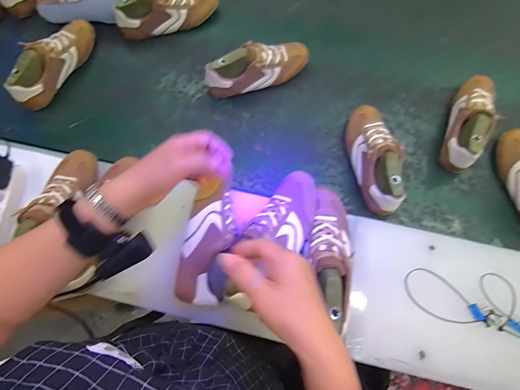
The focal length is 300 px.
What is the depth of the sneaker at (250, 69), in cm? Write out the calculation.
Opposite edges: (204, 78), (308, 52)
Physical size parallel to the image plane ≈ 24.7 cm
Apparent size = √((308 - 204)² + (78 - 52)²) = 107 px
Depth = focal length · physical size / apparent size = 300 · 24.7 / 107 = 69.3 cm
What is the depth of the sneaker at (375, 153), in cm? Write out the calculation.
Opposite edges: (359, 106), (395, 211)
Physical size parallel to the image plane ≈ 23.2 cm
Apparent size = √((395 - 359)² + (211 - 106)²) = 111 px
Depth = focal length · physical size / apparent size = 300 · 23.2 / 111 = 62.7 cm
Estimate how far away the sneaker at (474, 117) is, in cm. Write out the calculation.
Opposite edges: (492, 80), (444, 168)
Physical size parallel to the image plane ≈ 22.1 cm
Apparent size = √((492 - 444)² + (168 - 80)²) = 100 px
Depth = focal length · physical size / apparent size = 300 · 22.1 / 100 = 66.3 cm
